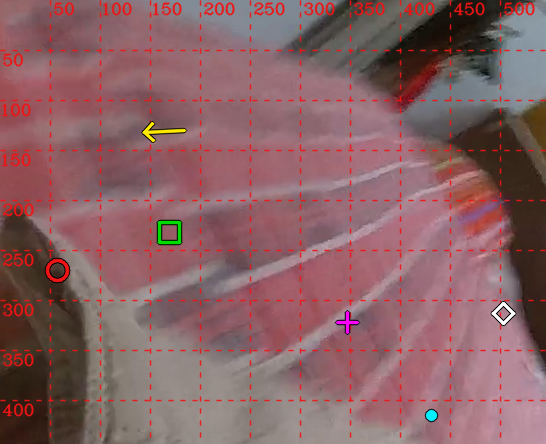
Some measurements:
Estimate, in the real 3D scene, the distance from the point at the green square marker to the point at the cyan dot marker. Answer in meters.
0.249m
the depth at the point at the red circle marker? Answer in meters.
0.109m
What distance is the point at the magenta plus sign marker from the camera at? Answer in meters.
0.311m
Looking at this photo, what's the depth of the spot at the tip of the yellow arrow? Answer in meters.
0.263m
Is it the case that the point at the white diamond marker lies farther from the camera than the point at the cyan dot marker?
Yes
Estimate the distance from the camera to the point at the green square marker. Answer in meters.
0.231m
